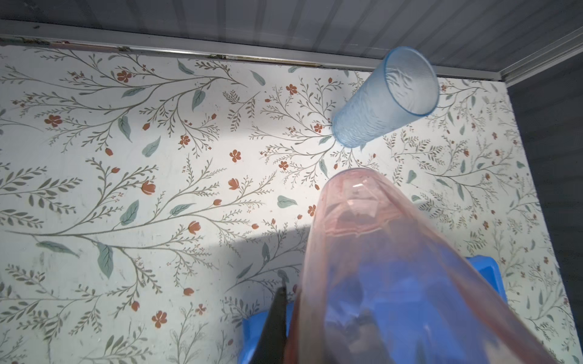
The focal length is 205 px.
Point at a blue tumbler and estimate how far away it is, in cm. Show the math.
Location: (384, 101)
Edge pixels: (363, 83), (408, 123)
Span in pixels = √((408 - 363)² + (123 - 83)²) = 60 px
Actual span ≈ 7.3 cm
Depth = focal length · actual span / span in pixels = 205 · 7.3 / 60 = 24.9 cm
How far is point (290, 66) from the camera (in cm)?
35.4
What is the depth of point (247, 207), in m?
0.297
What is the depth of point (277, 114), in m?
0.333
